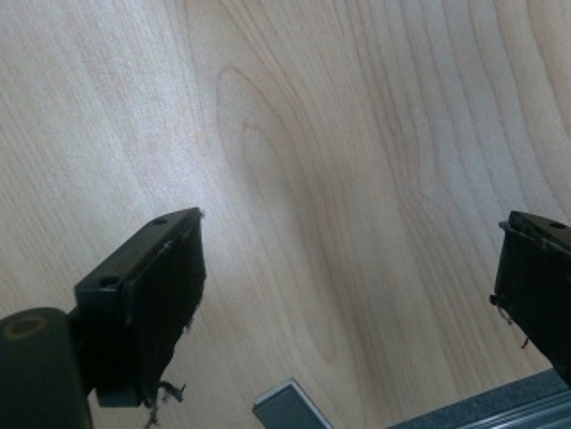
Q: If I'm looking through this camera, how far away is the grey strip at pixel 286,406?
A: 6.7 inches.
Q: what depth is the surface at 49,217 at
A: 6.0 inches.
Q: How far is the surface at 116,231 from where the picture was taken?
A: 6.0 inches.
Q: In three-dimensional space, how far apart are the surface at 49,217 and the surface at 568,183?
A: 8.0 inches.
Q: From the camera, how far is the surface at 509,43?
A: 5.3 inches.
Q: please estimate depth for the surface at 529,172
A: 5.8 inches.
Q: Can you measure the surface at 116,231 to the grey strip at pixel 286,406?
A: 4.0 inches.
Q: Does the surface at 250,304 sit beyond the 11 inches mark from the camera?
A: No.
